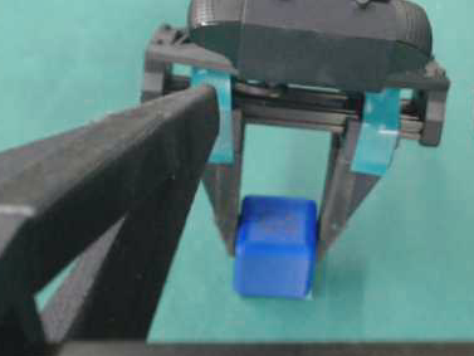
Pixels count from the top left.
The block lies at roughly 41.3 cm from the camera.
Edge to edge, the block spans 4.1 cm.
